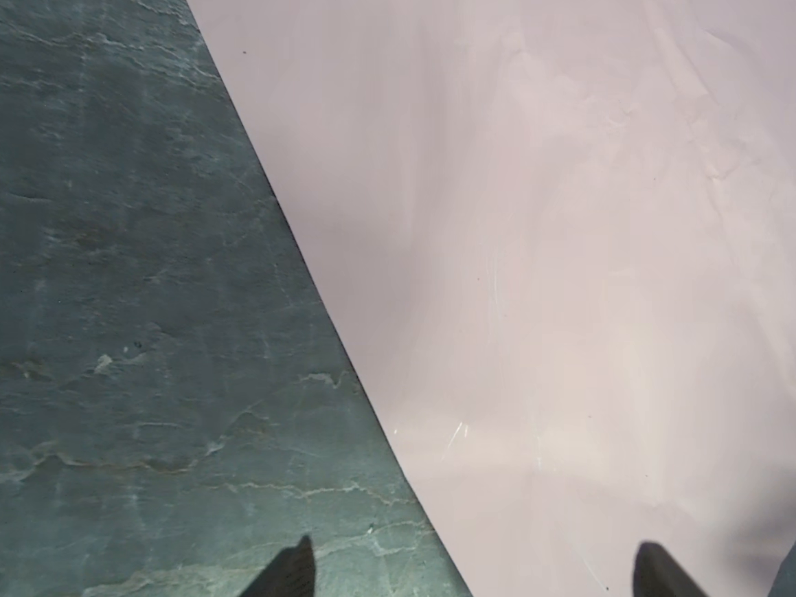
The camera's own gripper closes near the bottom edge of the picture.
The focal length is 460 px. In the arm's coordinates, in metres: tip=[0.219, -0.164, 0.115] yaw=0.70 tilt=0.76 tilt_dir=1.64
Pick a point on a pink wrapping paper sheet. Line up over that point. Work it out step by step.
Pink wrapping paper sheet: pixel (552, 104)
Where the gripper would land: (328, 480)
Error right in the picture ≈ 0.112 m
Error up in the picture ≈ 0.175 m
Picture right, in the arm's axes = (cos(yaw), sin(yaw)) = (cos(0.70), sin(0.70)) = (0.765, 0.644)
Picture up, in the arm's axes = (-sin(yaw), cos(yaw)) = (-0.644, 0.765)
Move = error right · picture right + error up · picture up = 0.112 · (0.765, 0.644) + 0.175 · (-0.644, 0.765) = (-0.027, 0.206) m
Goal = tip + move = (0.219, -0.164) + (-0.027, 0.206) = (0.192, 0.042) m
Distance to move = √((-0.027)² + 0.206²) = 0.208 m
Lined up before moving (within 0.02 m)? 0.208 ≥ 0.02, so no
